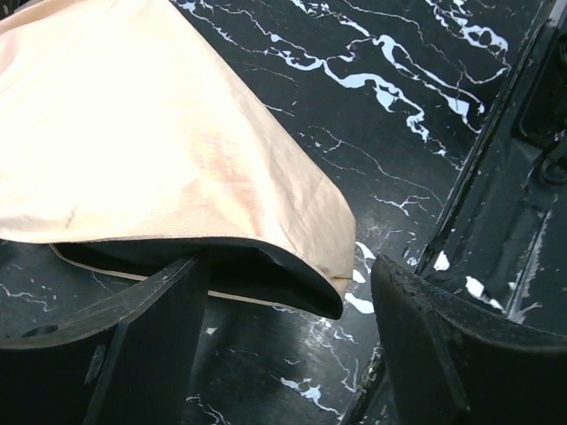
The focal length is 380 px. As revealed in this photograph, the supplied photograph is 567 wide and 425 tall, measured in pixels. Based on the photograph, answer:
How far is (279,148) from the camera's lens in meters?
0.14

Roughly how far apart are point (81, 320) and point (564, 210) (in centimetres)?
33.6

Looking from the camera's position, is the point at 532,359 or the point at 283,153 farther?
the point at 283,153

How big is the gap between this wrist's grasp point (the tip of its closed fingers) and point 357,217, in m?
0.13

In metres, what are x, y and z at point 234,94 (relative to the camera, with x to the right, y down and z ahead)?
(-0.019, -0.046, 0.151)

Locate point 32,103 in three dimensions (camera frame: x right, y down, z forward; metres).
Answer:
(-0.107, -0.047, 0.165)

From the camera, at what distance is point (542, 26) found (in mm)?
338

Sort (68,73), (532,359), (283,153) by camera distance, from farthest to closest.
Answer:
(68,73)
(283,153)
(532,359)

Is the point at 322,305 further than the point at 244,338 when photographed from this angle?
No

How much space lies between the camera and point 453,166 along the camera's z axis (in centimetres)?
28.8

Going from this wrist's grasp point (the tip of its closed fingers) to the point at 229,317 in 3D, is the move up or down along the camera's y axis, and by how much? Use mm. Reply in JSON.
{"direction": "down", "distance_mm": 46}

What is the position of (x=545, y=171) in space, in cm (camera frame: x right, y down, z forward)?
(20.7, -3.3, 29.5)

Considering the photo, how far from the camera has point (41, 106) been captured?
6.47 inches

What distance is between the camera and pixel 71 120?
160mm

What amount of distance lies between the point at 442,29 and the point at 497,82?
6.5 cm

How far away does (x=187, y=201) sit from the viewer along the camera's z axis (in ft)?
0.45

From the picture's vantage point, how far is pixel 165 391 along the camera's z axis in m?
0.10

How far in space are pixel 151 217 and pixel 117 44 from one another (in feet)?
0.29

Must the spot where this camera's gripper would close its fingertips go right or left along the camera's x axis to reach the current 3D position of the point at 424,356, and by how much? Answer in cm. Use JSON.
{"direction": "right", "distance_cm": 3.1}

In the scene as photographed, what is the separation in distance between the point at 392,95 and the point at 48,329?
0.923 ft

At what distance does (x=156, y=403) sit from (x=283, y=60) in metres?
0.26

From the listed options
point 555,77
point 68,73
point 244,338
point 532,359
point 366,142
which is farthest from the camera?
point 555,77

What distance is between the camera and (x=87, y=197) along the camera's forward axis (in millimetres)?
147

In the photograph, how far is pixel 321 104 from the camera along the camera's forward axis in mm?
287

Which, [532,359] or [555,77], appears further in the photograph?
[555,77]

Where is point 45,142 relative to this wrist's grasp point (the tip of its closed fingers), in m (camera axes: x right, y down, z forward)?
(-0.099, -0.048, 0.009)

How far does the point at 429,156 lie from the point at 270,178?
19.5 centimetres
